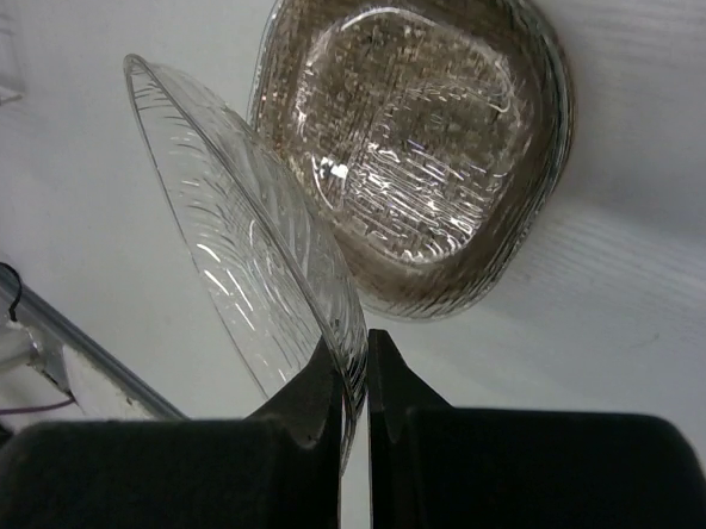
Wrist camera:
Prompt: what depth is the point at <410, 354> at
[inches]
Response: 11.1 inches

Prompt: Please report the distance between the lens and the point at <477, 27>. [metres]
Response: 0.171 metres

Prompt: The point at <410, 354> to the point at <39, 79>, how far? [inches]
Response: 16.4 inches

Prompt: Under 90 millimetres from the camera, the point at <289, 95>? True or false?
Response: false

